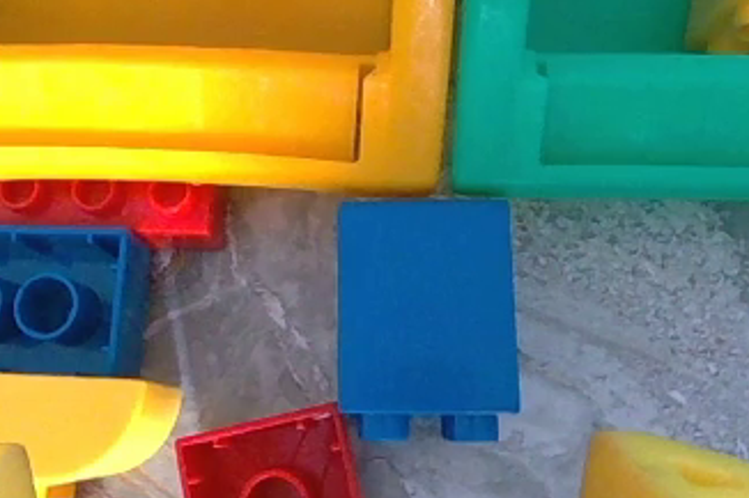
Question: In normalised coordinates running from -1 at the right edge to +1 at the left edge, is the yellow bin at column 125, row 102's horizontal coordinate negative or positive?
Answer: Positive.

Question: When the yellow bin at column 125, row 102 is dragged toward the photo's centre, which side of it leads, right or left?
Answer: Right.

